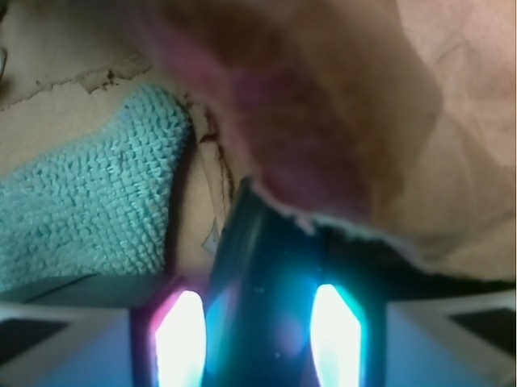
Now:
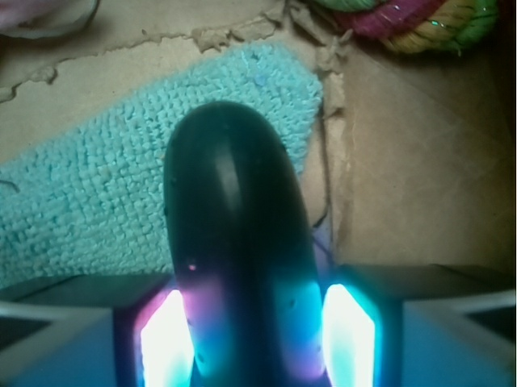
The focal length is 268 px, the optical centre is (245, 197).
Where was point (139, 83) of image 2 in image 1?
[39, 130]
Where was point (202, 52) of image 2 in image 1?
[90, 93]
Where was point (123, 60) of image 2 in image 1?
[23, 110]
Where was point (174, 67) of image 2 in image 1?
[67, 111]
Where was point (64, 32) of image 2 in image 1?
out of view
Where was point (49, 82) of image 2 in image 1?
out of view
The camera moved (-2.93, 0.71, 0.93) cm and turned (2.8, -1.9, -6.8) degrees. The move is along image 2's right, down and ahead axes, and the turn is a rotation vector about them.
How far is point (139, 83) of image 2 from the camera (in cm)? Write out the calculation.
Same point in image 1: (39, 130)
Lens distortion: too large to triangulate
Depth ≈ 7.1 cm
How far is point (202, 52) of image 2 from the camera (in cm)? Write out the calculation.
Same point in image 1: (90, 93)
Lens distortion: too large to triangulate
Depth ≈ 7.2 cm
